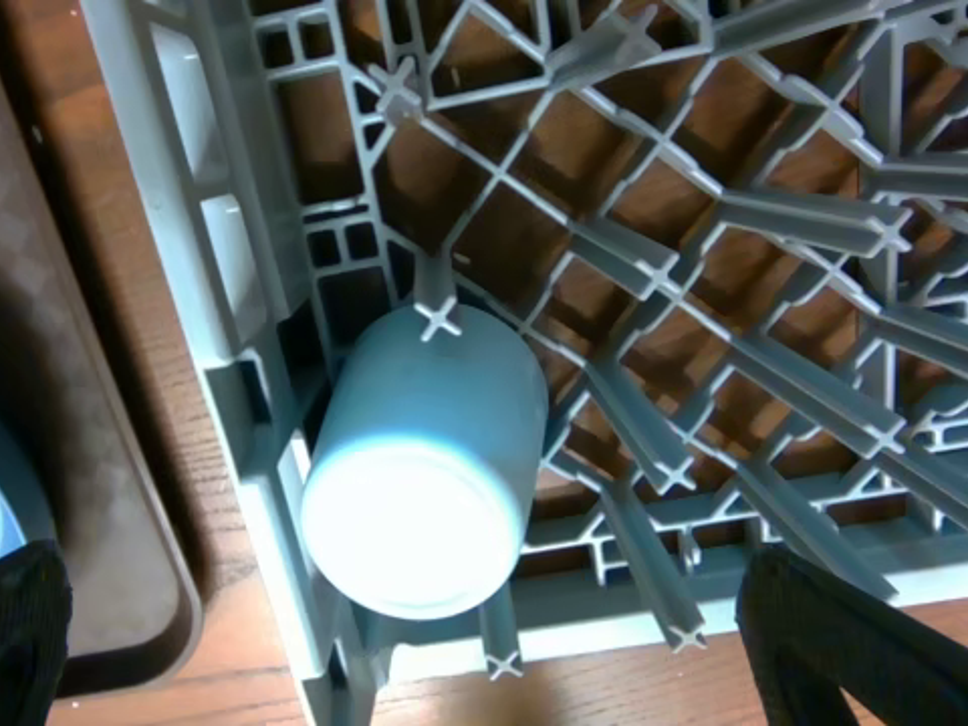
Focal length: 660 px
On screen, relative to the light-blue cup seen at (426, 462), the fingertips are lower.
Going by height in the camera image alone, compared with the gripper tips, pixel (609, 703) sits lower.
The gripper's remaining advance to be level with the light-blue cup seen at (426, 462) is 58 mm.
